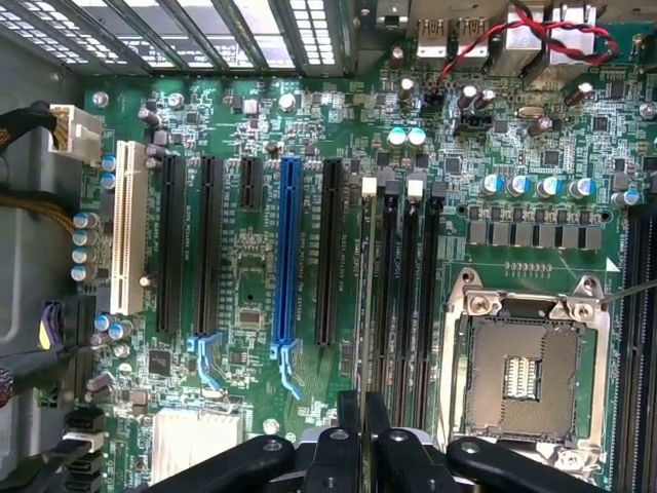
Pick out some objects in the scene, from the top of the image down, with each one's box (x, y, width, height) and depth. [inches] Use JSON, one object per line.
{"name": "green motherboard", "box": [85, 65, 572, 428], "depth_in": 7.5}
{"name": "white power connector", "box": [48, 105, 57, 60], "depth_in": 7.7}
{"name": "white expansion slot", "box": [110, 141, 39, 174], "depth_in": 7.8}
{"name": "black expansion slot", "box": [193, 156, 31, 180], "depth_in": 7.9}
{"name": "black expansion slot", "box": [156, 156, 30, 179], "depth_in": 7.9}
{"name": "black expansion slot", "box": [239, 156, 24, 55], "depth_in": 7.9}
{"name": "blue silver capacitor", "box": [101, 156, 15, 17], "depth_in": 8.1}
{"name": "blue expansion slot", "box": [271, 157, 31, 243], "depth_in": 7.7}
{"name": "black expansion slot", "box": [315, 158, 29, 187], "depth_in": 7.7}
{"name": "blue silver capacitor", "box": [100, 173, 16, 17], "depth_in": 8.1}
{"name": "blue silver capacitor", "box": [480, 174, 23, 21], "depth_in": 7.4}
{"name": "blue silver capacitor", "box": [506, 176, 25, 21], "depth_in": 7.3}
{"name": "blue silver capacitor", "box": [568, 178, 28, 21], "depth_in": 7.2}
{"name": "black memory slot", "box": [373, 195, 25, 198], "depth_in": 7.8}
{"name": "black memory slot", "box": [414, 198, 28, 231], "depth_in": 7.7}
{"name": "black memory slot", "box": [393, 202, 26, 224], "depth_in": 7.8}
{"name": "black expansion slot", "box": [613, 204, 44, 289], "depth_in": 7.4}
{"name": "blue silver capacitor", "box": [94, 314, 24, 18], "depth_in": 8.1}
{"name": "blue silver capacitor", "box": [108, 320, 25, 20], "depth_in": 8.2}

